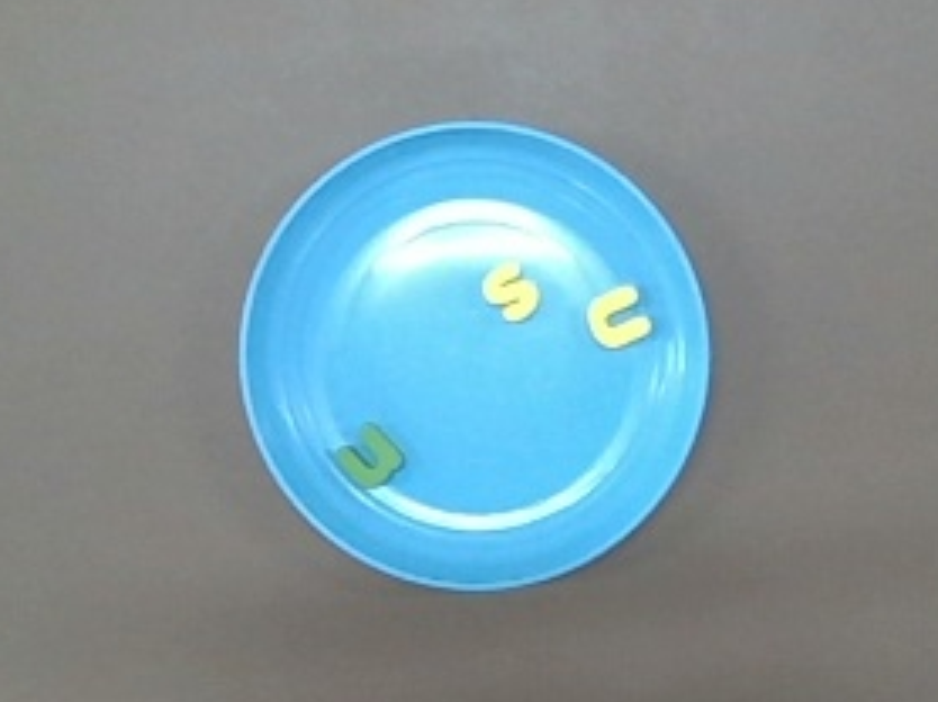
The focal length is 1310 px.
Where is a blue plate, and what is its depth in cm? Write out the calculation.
Location: (497, 504)
Opposite edges: (309, 189), (641, 521)
Apparent span = sqrt((641 - 309)^2 + (521 - 189)^2) = 470 px
Actual span ≈ 19.9 cm
Depth = focal length * actual span / apparent span = 1310 * 19.9 / 470 = 55.5 cm
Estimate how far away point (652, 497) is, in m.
0.556
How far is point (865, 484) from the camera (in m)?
0.579
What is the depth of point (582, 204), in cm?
55.8
